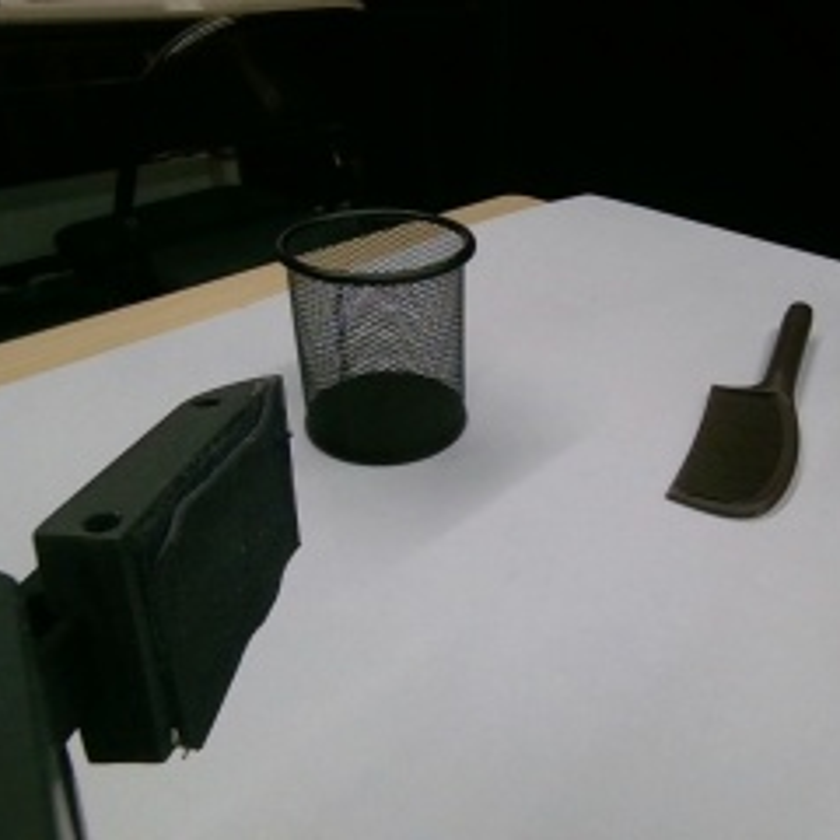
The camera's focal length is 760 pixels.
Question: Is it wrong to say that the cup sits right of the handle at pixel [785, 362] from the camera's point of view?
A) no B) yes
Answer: B) yes

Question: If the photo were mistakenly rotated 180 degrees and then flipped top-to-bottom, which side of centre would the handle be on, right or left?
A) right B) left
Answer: B) left

